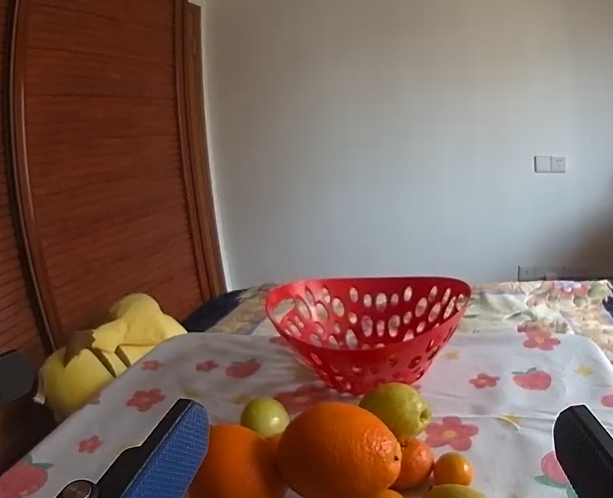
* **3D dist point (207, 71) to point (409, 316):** 7.8 ft
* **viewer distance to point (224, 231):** 8.8 ft
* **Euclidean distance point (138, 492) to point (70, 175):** 3.6 ft
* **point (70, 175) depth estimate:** 3.2 ft
